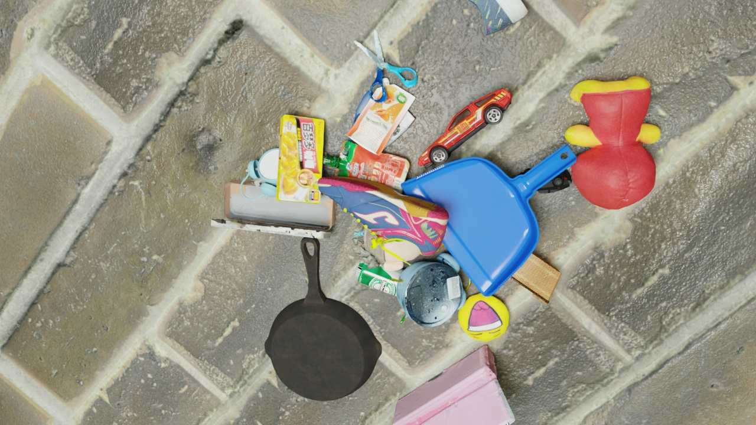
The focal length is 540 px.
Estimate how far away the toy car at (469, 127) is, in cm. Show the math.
Opposite edges: (417, 162), (511, 93)
Actual size across the view ≈ 19.6 cm
Apparent size = √((511 - 417)² + (162 - 93)²) = 117 px
Depth = focal length × actual size / apparent size = 540 × 19.6 / 117 = 90.5 cm
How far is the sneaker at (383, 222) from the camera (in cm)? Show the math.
Opposite edges: (318, 187), (444, 235)
Actual size across the view ≈ 22.5 cm
Apparent size = √((444 - 318)² + (235 - 187)²) = 135 px
Depth = focal length × actual size / apparent size = 540 × 22.5 / 135 = 90.0 cm
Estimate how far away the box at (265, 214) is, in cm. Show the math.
Opposite edges: (224, 203), (335, 217)
Actual size across the view ≈ 20.9 cm
Apparent size = √((335 - 224)² + (217 - 203)²) = 112 px
Depth = focal length × actual size / apparent size = 540 × 20.9 / 112 = 100.8 cm
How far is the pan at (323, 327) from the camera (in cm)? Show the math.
Opposite edges: (300, 240), (375, 366)
Actual size across the view ≈ 29.1 cm
Apparent size = √((375 - 300)² + (366 - 240)²) = 147 px
Depth = focal length × actual size / apparent size = 540 × 29.1 / 147 = 106.9 cm
